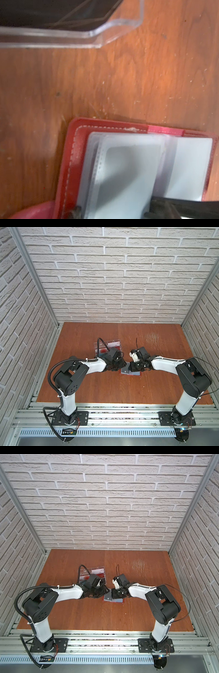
the card holder seen at (71, 165) rearward offset from point (31, 11) ... 36 mm
nearer to lens (point (133, 9) / point (213, 48)) ... point (133, 9)
point (85, 140) depth (from camera) ... 99 mm
camera depth of point (138, 147) ... 115 mm
point (124, 115) distance from lens ... 116 mm
point (179, 207) camera range ... 123 mm
